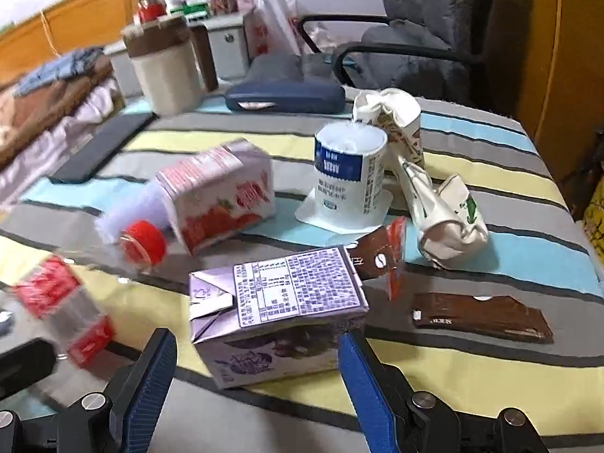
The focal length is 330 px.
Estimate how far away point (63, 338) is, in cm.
13.6
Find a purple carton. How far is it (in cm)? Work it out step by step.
Pixel: (275, 318)
Endpoints: (190, 334), (366, 301)
Size in pixels = sqrt((366 - 190)^2 + (334 - 301)^2) = 179 px
True size ≈ 6.8 cm
Depth = focal length * true size / size in pixels = 330 * 6.8 / 179 = 12.5 cm
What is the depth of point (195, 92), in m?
0.405
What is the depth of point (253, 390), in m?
0.151
